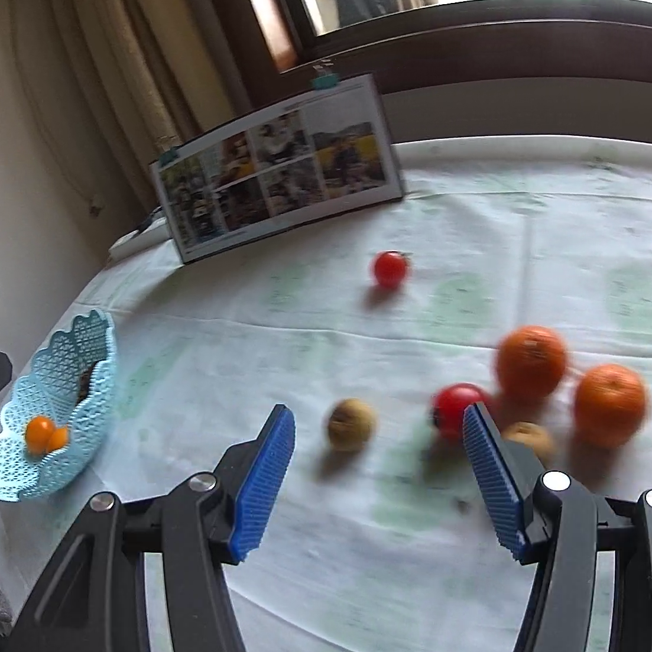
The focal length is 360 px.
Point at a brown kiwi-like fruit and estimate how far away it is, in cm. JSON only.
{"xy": [351, 424], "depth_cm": 17.0}
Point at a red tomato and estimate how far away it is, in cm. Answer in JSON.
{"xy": [449, 403], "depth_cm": 16.1}
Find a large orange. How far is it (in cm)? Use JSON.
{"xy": [531, 355], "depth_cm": 15.8}
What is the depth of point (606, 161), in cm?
32.0
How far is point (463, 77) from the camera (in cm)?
57.4
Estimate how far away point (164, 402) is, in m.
0.245
